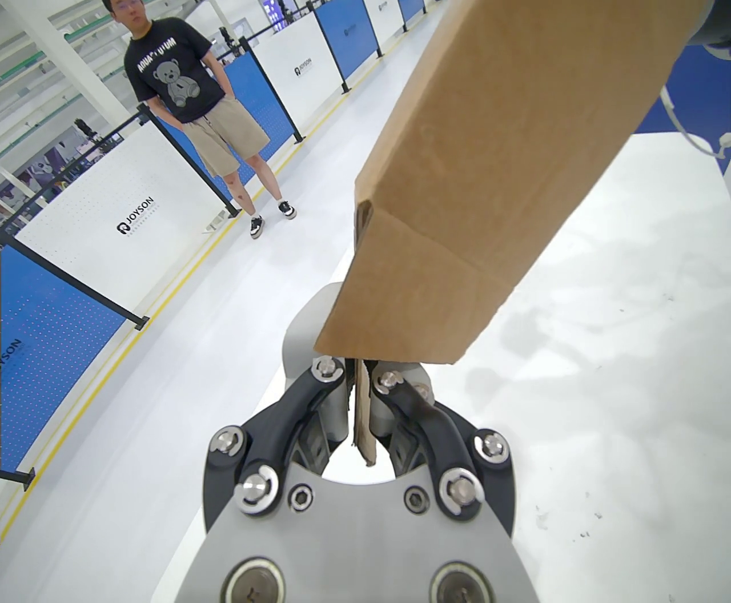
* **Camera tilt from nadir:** 44 degrees
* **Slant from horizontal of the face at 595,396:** 0 degrees
